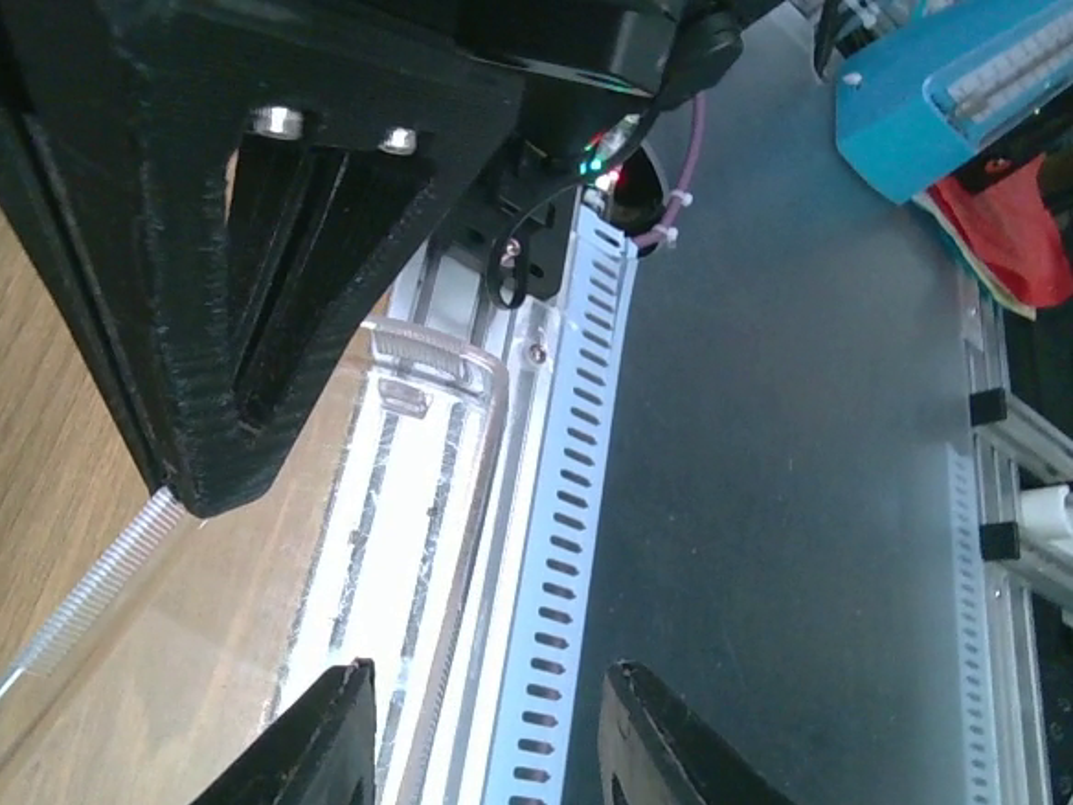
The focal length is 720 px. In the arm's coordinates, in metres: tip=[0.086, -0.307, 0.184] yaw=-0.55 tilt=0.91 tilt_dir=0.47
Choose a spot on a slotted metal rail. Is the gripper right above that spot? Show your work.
Slotted metal rail: at (559, 552)
Going straight down, the gripper lands at: (195, 684)
Gap right in the picture ≈ 0.154 m
Gap up in the picture ≈ 0.055 m
Picture right, in the arm's axes = (cos(yaw), sin(yaw)) = (cos(-0.55), sin(-0.55)) = (0.853, -0.523)
Picture up, in the arm's axes = (-sin(yaw), cos(yaw)) = (0.523, 0.853)
Move = gap right · picture right + gap up · picture up = 0.154 · (0.853, -0.523) + 0.055 · (0.523, 0.853) = (0.160, -0.034) m
Goal = tip + move = (0.086, -0.307) + (0.160, -0.034) = (0.246, -0.341) m
Distance to move = √(0.160² + (-0.034)²) = 0.164 m
Lined up (within 0.02 m)? 0.164 ≥ 0.02, so no
